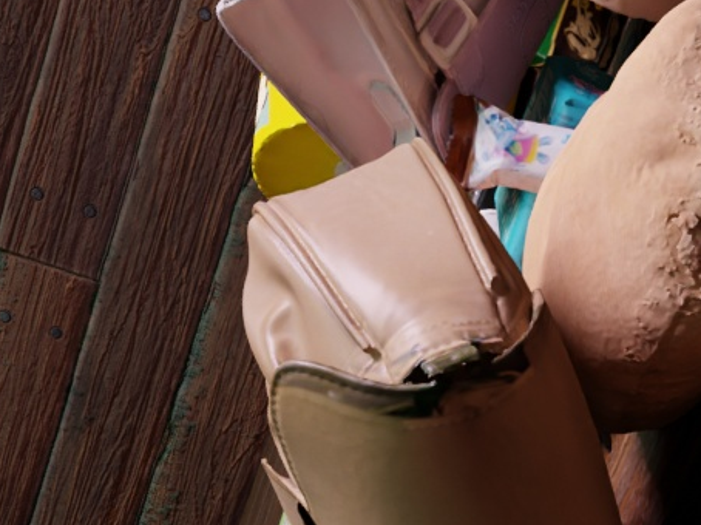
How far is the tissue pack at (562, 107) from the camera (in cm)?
72.5
